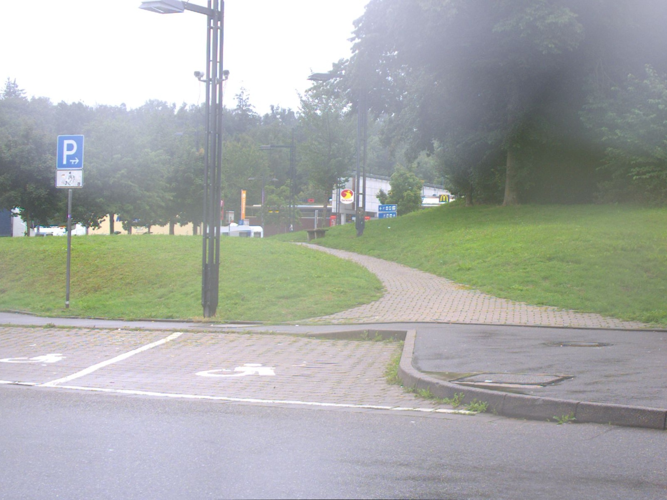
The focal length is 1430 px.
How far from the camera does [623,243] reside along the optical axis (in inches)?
1185

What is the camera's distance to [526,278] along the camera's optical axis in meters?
27.2

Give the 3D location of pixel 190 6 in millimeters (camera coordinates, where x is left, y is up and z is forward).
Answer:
(2233, 3773, 22281)

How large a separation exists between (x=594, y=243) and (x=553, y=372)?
16.9 metres

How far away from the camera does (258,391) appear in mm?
14075

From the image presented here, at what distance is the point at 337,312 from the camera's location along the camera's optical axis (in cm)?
2326

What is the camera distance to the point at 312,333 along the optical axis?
1991cm

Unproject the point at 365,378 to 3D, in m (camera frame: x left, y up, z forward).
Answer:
(-0.33, -1.33, 14.81)

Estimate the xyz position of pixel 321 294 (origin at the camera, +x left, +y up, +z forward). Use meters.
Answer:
(0.21, -0.77, 24.98)

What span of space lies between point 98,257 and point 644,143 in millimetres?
18042

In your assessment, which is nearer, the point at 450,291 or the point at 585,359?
the point at 585,359

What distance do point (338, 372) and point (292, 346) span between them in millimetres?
2884

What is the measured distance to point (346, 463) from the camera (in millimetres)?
9397

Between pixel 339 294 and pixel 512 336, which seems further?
pixel 339 294

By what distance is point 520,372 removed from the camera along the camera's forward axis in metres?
14.1

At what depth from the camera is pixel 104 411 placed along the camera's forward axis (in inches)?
487

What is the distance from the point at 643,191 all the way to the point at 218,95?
75.1 ft

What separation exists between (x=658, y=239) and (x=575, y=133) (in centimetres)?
2410

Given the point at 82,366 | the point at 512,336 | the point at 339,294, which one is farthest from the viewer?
the point at 339,294

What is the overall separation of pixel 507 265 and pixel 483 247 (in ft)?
14.6

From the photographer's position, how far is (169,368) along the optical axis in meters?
16.3

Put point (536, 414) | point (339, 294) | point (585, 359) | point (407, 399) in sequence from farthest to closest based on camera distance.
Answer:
point (339, 294) → point (585, 359) → point (407, 399) → point (536, 414)
